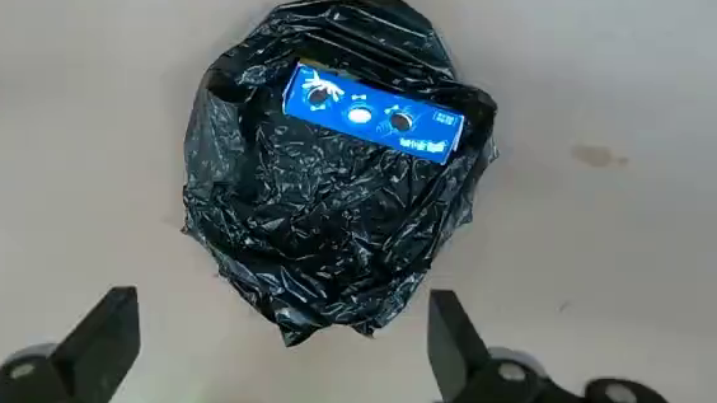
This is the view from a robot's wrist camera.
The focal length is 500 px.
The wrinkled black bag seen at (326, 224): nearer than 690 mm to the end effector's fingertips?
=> Yes
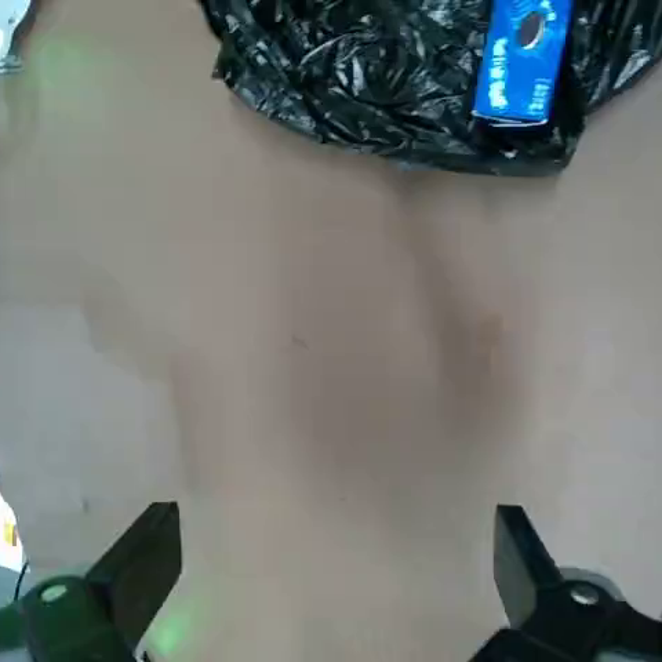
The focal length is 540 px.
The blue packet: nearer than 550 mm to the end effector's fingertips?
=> Yes
